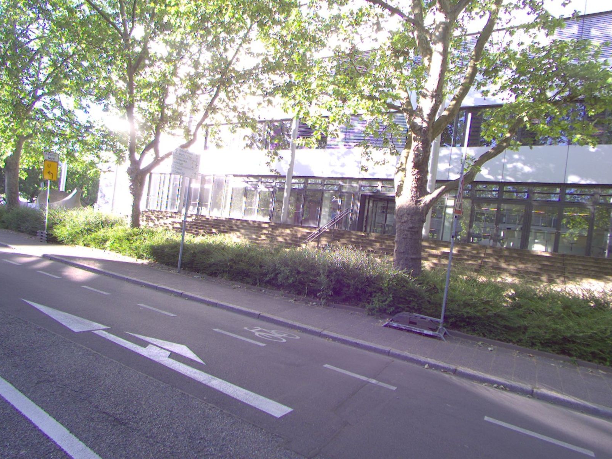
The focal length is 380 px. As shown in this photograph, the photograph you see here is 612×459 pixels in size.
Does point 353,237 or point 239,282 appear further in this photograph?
point 353,237

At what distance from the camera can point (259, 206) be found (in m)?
30.2

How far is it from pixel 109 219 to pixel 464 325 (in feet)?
46.4

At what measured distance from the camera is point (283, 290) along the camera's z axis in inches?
373

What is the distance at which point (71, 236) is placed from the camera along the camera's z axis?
14.2m

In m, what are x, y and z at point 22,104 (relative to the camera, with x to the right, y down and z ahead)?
(-12.27, -5.20, 16.04)

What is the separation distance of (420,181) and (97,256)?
34.3 feet

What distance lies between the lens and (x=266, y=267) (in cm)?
1003

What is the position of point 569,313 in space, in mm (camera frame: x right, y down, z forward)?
(5193, 1601, 7606)

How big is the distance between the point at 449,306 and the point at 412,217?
205 cm

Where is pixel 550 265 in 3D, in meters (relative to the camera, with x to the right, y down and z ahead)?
(8.48, 1.22, 13.40)

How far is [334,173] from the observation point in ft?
76.9

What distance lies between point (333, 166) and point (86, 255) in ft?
49.4

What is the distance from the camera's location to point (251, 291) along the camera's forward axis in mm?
9707

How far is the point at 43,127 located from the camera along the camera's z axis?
2206 centimetres

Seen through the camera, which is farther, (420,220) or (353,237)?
(353,237)

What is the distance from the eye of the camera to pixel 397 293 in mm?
8154

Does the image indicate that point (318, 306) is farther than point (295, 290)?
No

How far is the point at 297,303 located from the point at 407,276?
2584 millimetres

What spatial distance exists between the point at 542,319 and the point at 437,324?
191 cm

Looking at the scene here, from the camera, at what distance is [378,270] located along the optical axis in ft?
28.7

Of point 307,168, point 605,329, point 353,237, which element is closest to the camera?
point 605,329

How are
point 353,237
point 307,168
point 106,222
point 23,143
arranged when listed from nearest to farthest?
1. point 106,222
2. point 353,237
3. point 23,143
4. point 307,168
